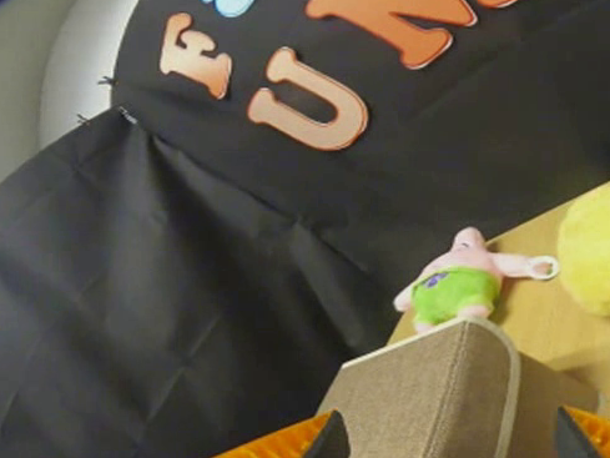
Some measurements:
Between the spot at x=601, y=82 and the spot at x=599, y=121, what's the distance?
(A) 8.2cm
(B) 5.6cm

(A) 8.2cm

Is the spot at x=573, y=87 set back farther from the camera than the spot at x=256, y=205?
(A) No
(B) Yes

(A) No

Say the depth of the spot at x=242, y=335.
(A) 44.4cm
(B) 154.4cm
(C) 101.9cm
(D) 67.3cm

(C) 101.9cm

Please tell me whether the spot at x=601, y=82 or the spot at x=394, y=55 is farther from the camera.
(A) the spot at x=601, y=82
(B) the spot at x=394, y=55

(B) the spot at x=394, y=55

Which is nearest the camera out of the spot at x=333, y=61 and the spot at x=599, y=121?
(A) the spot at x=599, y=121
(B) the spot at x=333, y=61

(A) the spot at x=599, y=121

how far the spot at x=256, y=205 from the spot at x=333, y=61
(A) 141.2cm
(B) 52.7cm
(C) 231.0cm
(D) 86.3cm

(B) 52.7cm

